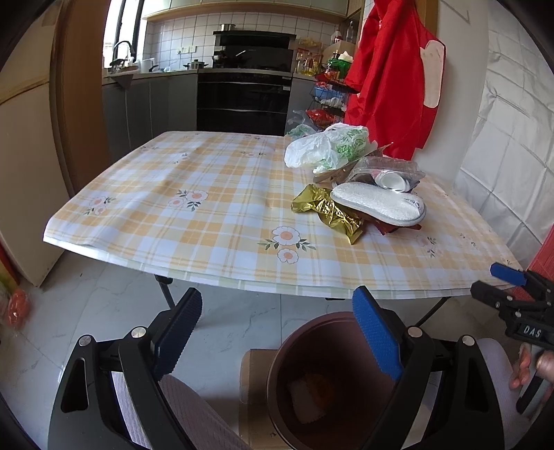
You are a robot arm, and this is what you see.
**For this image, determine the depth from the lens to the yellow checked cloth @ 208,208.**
32.6 cm

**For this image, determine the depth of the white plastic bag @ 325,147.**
31.6 cm

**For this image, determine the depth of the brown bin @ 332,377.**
41.8 cm

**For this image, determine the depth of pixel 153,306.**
65.5 cm

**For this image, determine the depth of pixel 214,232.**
28.5 cm

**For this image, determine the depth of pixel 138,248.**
24.2 cm

